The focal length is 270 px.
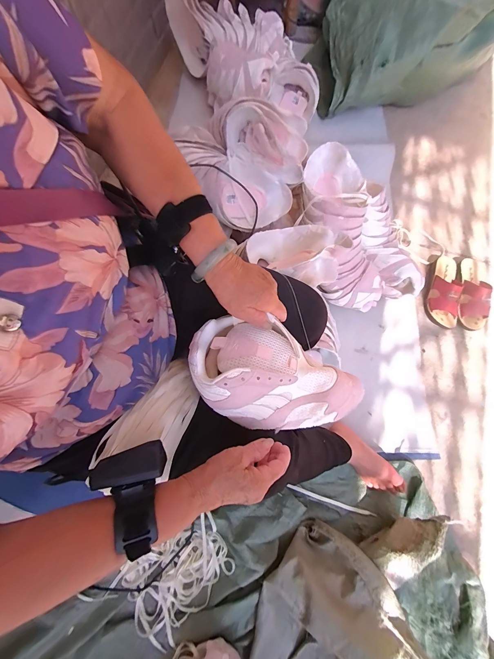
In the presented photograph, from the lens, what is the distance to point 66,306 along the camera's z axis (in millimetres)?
216

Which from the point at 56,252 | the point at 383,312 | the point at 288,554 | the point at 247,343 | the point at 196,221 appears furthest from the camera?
the point at 383,312

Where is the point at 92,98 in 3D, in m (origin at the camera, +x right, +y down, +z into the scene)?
(-0.131, -0.196, 0.232)

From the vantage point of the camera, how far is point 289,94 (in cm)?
90.0

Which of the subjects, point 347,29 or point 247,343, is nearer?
point 247,343

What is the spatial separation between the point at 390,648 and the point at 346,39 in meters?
1.546

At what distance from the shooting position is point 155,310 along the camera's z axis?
361mm

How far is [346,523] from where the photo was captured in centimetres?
66.9

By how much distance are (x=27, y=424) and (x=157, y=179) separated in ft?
0.816

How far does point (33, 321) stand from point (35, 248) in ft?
0.169

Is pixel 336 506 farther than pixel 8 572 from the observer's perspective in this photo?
Yes

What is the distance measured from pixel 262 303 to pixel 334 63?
3.632 feet

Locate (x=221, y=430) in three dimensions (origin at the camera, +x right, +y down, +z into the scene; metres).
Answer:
(-0.048, 0.193, 0.520)

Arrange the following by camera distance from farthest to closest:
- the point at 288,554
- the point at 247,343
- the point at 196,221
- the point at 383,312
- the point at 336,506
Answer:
the point at 383,312 > the point at 336,506 > the point at 288,554 > the point at 247,343 > the point at 196,221

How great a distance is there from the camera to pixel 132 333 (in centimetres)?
31.6

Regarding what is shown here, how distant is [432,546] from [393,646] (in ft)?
0.600

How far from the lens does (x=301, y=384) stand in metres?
0.357

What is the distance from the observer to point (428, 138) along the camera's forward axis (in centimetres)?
102.1

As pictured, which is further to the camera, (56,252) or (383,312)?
(383,312)

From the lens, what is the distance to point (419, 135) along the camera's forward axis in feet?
3.333

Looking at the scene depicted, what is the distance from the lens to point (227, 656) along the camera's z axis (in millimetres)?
537

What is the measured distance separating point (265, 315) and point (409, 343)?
0.635 metres

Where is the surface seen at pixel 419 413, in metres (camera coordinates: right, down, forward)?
(0.473, 0.231, 0.751)
